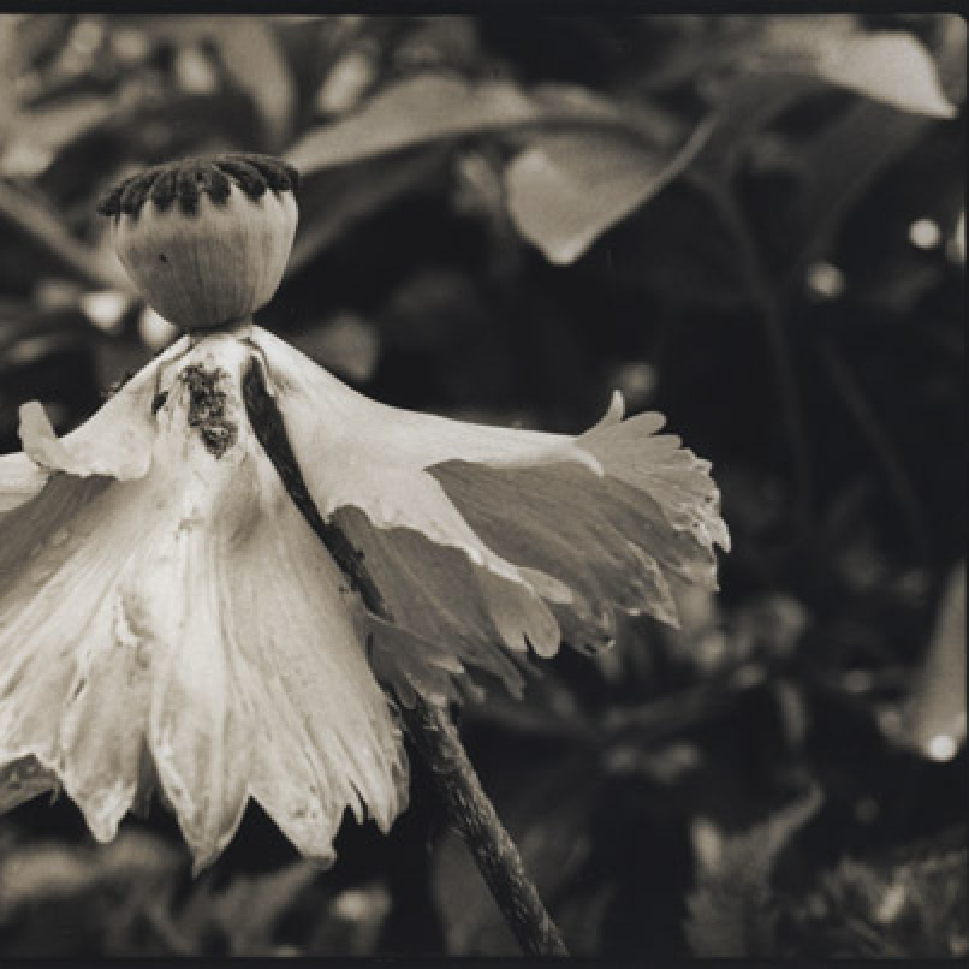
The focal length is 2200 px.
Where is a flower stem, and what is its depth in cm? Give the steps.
Position in the image: (421, 712)
Edges: (248, 366), (547, 953)
Span in pixels = √((547 - 248)² + (953 - 366)²) = 659 px
Real span ≈ 6.2 cm
Depth = focal length · real span / span in pixels = 2200 · 6.2 / 659 = 20.7 cm
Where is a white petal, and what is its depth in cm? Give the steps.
Position in the image: (183, 652)
Edges: (30, 566), (400, 787)
Span in pixels = √((400 - 30)² + (787 - 566)²) = 431 px
Real span ≈ 3.9 cm
Depth = focal length · real span / span in pixels = 2200 · 3.9 / 431 = 19.9 cm
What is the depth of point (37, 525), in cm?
21.8
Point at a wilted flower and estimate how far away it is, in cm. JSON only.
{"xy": [224, 587], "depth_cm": 20.6}
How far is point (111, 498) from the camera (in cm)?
21.4
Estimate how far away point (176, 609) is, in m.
0.20
